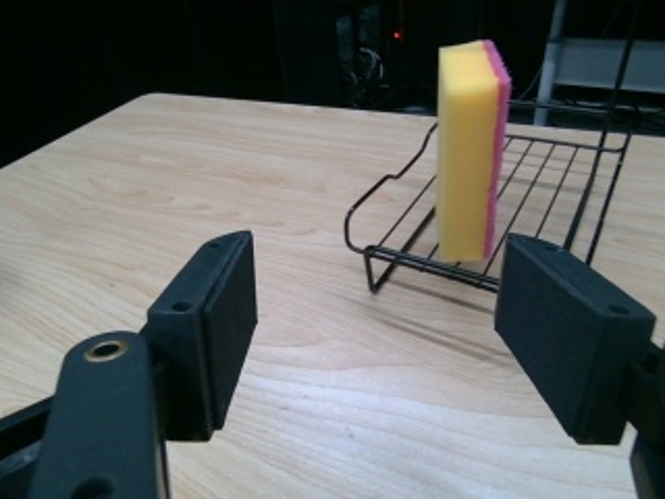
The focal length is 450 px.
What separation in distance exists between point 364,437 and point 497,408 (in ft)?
0.235

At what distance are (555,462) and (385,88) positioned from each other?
1.848 m

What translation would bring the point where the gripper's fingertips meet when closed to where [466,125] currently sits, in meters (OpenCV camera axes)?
(0.055, -0.067, 0.109)

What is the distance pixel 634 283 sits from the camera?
0.941 ft

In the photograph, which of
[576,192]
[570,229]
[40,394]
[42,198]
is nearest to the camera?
[40,394]

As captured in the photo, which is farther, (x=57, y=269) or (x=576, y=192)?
(x=57, y=269)

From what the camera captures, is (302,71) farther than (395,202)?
Yes

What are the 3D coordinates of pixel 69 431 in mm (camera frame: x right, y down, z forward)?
(-30, 21, 52)

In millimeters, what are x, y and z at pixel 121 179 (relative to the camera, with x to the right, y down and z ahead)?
(-236, -78, 508)

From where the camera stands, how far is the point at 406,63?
1.932 meters

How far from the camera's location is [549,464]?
21.1 cm

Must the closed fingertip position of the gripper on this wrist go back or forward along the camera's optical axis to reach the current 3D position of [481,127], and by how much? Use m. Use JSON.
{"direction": "forward", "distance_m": 0.108}

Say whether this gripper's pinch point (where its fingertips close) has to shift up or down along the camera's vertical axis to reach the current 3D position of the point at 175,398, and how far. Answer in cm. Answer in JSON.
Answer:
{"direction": "down", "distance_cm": 1.8}

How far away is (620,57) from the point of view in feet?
4.418

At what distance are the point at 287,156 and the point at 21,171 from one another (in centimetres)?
34.8

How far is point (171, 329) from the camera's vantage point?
0.229 feet

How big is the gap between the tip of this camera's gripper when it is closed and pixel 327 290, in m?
0.214

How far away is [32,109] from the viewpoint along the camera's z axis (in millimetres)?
1188

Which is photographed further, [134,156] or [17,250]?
[134,156]

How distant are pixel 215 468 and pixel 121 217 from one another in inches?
11.64

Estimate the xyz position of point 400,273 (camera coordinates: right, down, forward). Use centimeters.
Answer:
(4.9, 1.7, 32.6)

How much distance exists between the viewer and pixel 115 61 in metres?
1.348

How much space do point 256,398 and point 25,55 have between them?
50.55 inches

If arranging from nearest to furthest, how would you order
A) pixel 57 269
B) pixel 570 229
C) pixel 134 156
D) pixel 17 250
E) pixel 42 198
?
pixel 570 229, pixel 57 269, pixel 17 250, pixel 42 198, pixel 134 156

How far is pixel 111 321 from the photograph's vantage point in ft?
1.093

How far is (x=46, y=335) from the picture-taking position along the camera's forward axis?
33.1 centimetres

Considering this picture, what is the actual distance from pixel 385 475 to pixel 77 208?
1.358 ft
